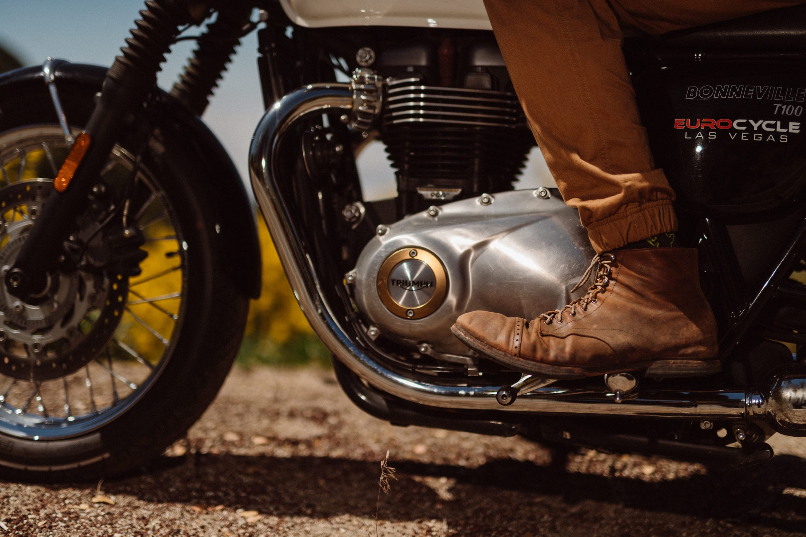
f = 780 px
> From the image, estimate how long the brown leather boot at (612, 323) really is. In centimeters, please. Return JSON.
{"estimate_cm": 28.8}
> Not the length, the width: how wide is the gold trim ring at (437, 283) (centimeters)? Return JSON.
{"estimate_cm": 9.5}
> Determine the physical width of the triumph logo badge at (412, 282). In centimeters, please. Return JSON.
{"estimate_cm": 9.2}
